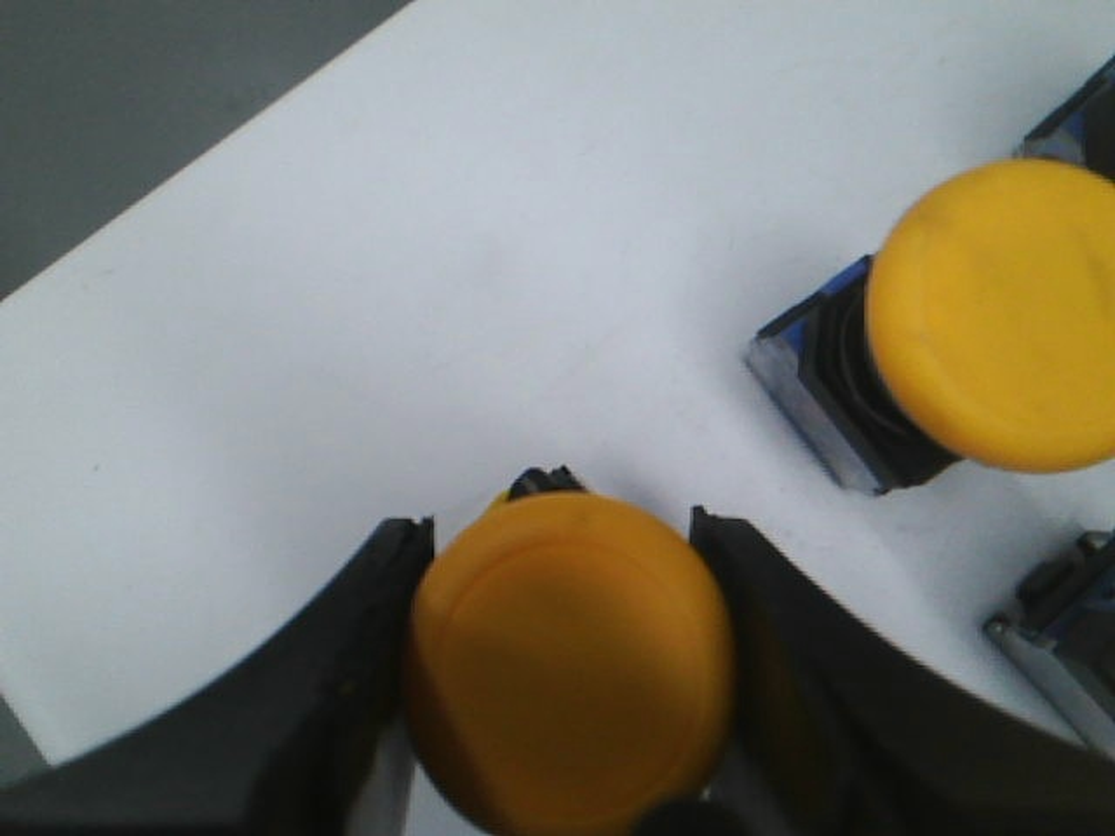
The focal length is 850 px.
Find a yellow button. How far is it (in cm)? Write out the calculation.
Pixel: (993, 277)
Edge pixels: (990, 166), (990, 464)
Span in the image = 464 - 166 = 298 px
True span ≈ 3.6 cm
Distance = focal length · true span / span in the image = 850 · 3.6 / 298 = 10.3 cm
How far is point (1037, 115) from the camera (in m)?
0.179
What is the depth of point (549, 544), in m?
0.098
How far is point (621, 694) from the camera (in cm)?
9.3
